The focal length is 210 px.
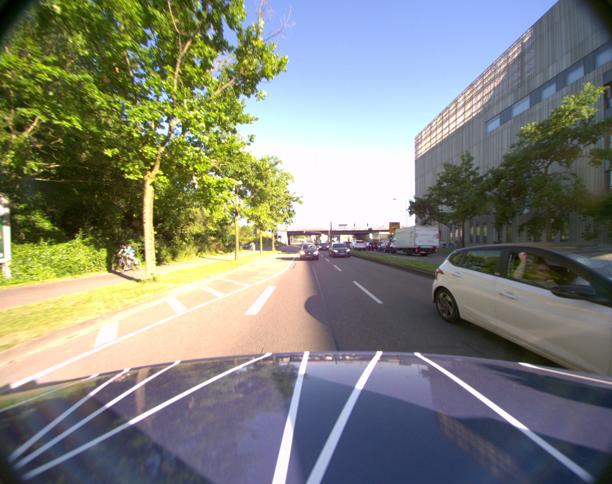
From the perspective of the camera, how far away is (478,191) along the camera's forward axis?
20.3 m

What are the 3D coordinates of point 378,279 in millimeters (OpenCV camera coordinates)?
(3031, 1497, 9096)

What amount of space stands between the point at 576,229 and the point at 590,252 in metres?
2.55

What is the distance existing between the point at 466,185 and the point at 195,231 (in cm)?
3580

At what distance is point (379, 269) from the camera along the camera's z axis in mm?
12221

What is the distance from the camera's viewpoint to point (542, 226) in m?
20.7

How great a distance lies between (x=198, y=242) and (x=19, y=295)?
2000 centimetres

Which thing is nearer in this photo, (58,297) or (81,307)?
(81,307)

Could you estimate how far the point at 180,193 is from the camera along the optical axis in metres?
12.1

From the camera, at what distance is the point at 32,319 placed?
4.81 m

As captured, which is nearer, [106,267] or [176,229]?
[106,267]

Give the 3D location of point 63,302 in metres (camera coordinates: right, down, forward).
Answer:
(-6.95, 1.65, 6.13)

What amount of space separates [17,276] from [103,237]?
448cm

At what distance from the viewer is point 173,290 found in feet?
24.6

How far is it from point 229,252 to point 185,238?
11.5 metres

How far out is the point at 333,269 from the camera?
42.1ft

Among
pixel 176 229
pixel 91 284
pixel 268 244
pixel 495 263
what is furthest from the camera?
pixel 268 244

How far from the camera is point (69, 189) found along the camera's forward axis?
40.5 feet

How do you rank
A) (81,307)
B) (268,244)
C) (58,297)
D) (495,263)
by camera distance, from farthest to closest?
(268,244) → (58,297) → (81,307) → (495,263)

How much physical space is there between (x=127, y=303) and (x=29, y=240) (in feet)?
36.6

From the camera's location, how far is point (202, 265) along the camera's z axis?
1538cm

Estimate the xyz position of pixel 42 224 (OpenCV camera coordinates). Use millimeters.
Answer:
(-14260, -1053, 11578)
